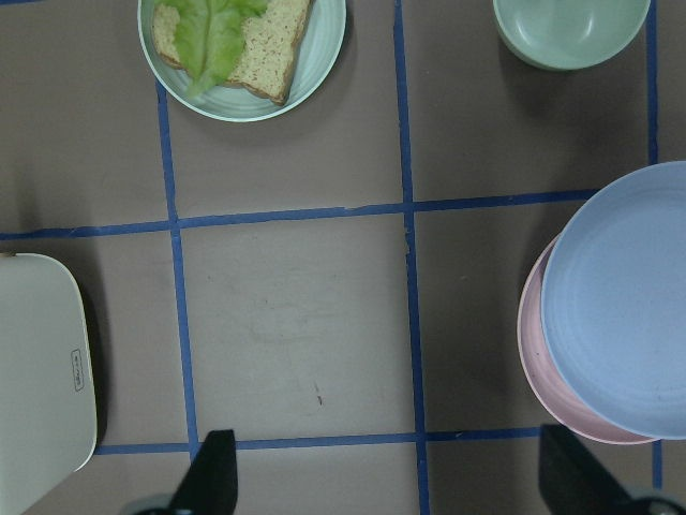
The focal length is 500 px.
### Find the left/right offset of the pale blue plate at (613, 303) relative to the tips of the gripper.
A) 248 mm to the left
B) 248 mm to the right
B)

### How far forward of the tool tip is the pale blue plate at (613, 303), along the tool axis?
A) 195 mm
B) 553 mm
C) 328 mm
C)

